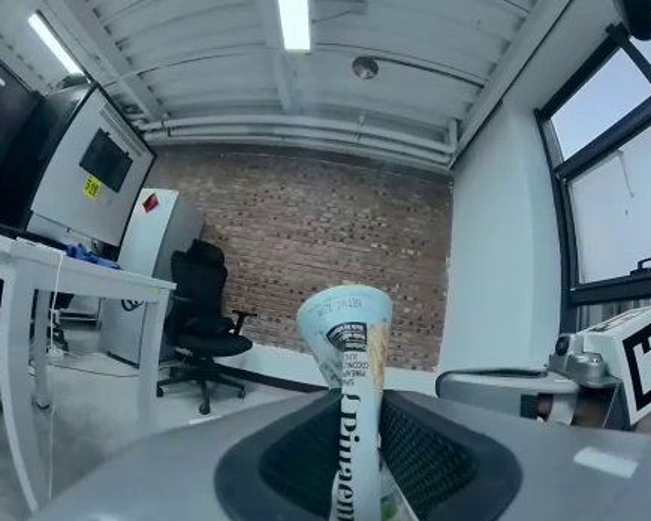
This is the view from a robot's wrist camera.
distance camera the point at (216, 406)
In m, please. Depth: 1.3 m.
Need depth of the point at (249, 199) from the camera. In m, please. About 2.4 m.
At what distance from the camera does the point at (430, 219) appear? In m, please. The camera is 2.2 m from the point at (430, 219).
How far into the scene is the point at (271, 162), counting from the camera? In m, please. Estimated at 2.5 m.
